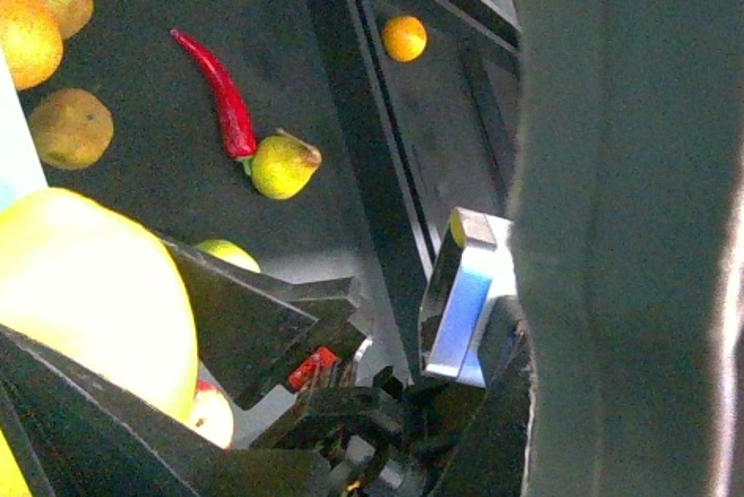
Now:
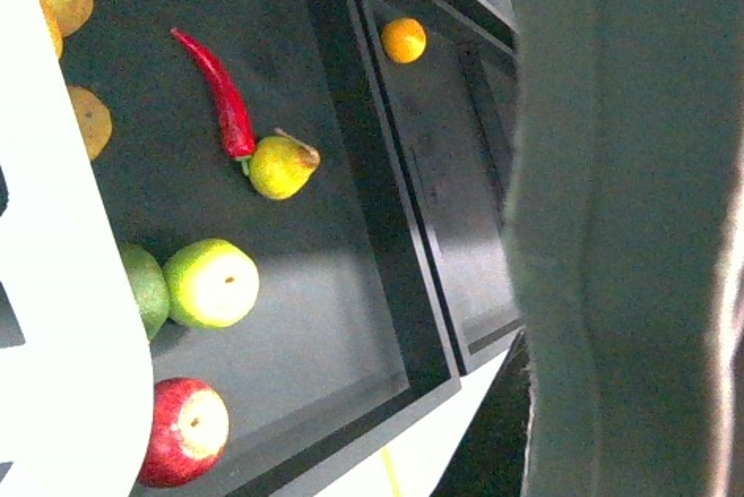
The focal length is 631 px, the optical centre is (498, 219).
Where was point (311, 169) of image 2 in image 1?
[313, 168]
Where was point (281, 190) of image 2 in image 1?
[283, 189]
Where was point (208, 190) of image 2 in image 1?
[210, 190]
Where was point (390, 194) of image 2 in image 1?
[391, 193]
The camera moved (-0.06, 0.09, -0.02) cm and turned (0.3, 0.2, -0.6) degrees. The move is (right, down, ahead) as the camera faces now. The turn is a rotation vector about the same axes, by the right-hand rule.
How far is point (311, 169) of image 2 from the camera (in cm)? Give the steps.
Match in image 1: (313, 168)
Lens distortion: small
Without the rotation = (313, 168) rotated by (-0.3, -0.2, 0.6) degrees = (311, 169)
Disparity in x = 311 − 311 = 0 px, too small to triangulate
Estimated depth ≈ 70.3 cm
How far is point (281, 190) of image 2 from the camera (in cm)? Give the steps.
Match in image 1: (283, 189)
Lens distortion: small
Without the rotation = (283, 189) rotated by (-0.3, -0.2, 0.6) degrees = (281, 190)
Disparity in x = 281 − 281 = 0 px, too small to triangulate
Estimated depth ≈ 69.2 cm
